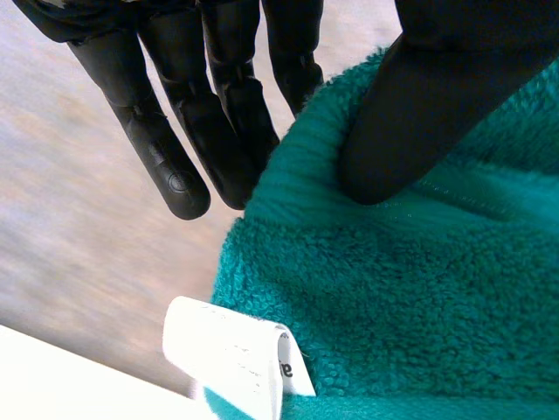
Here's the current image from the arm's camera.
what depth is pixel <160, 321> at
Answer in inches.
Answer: approximately 22.4 in
